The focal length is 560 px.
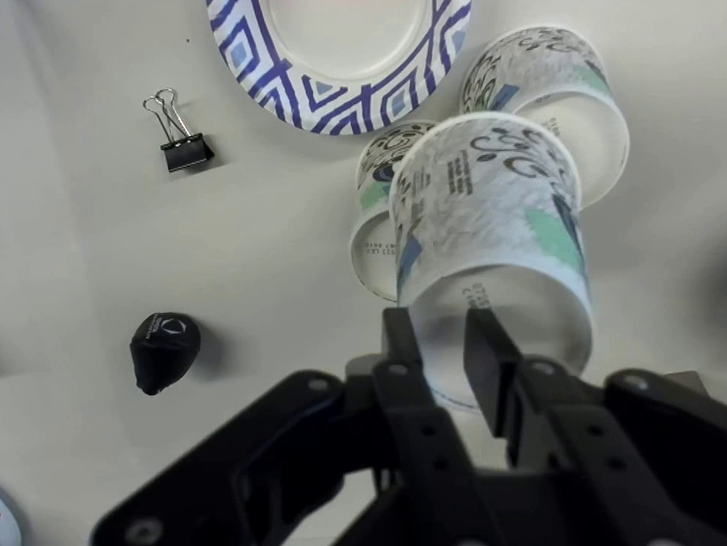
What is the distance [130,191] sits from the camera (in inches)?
17.06

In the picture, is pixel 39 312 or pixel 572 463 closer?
pixel 572 463

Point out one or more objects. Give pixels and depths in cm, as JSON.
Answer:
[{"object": "purple-patterned paper plate", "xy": [337, 105], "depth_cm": 35.4}]

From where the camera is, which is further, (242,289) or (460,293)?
(242,289)

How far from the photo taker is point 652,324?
0.431 metres

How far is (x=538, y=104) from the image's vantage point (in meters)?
0.257

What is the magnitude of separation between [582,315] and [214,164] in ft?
1.030

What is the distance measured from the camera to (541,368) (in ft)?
0.424

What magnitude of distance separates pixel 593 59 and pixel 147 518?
0.316m

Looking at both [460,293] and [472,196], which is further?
[472,196]

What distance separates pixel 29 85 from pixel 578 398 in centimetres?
43.8

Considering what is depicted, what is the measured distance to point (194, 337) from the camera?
18.92 inches

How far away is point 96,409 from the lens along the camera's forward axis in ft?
1.875

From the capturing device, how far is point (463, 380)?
0.191 metres

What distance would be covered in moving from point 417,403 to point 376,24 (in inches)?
11.65

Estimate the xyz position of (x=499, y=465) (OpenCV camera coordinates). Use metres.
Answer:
(0.128, 0.181, 0.529)

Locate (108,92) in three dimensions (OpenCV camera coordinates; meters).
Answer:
(-0.184, -0.130, 0.395)

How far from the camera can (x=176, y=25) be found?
14.38 inches
